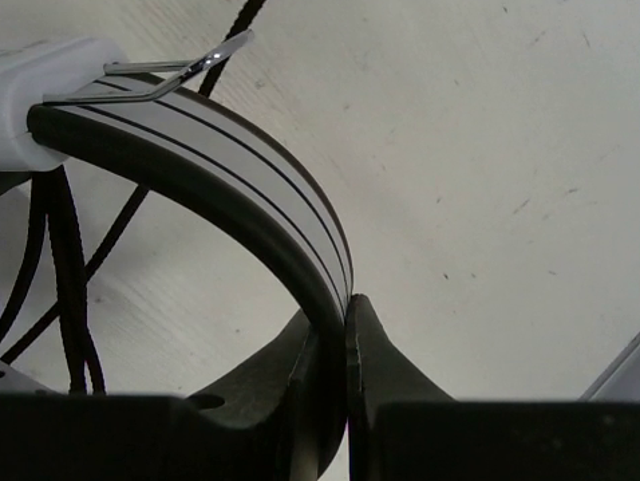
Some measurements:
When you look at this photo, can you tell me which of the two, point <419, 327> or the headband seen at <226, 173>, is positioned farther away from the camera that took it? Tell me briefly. I'd go with point <419, 327>.
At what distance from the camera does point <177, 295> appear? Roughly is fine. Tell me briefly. The camera is 0.28 metres from point <177, 295>.
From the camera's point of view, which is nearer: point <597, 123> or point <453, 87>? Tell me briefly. It looks like point <453, 87> is nearer.
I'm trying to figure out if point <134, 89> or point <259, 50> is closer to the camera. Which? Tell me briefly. Point <134, 89>, by the look of it.
